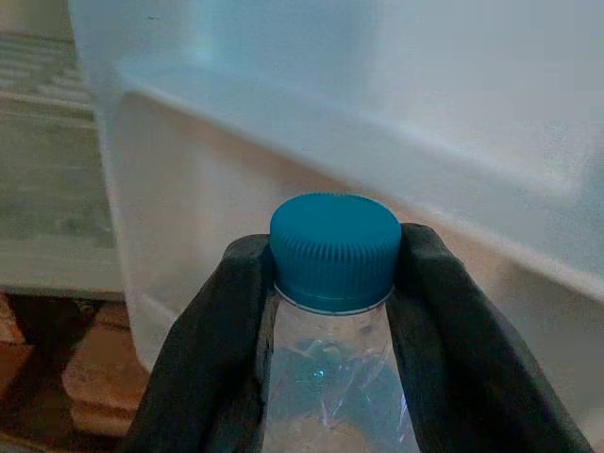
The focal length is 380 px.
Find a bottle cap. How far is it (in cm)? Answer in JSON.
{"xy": [333, 247], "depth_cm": 7.6}
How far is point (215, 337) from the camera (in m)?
0.062
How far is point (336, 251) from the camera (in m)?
0.075
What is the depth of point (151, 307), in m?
0.384
